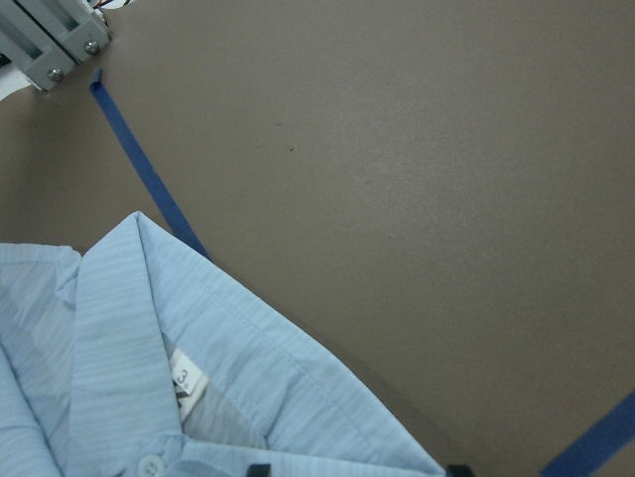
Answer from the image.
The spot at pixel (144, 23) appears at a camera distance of 35 centimeters.
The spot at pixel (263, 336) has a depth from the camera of 20 centimeters.
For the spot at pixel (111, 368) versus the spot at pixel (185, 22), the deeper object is the spot at pixel (185, 22).
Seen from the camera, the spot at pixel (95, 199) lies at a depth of 28 centimeters.
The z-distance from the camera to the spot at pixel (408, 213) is 21 centimeters.
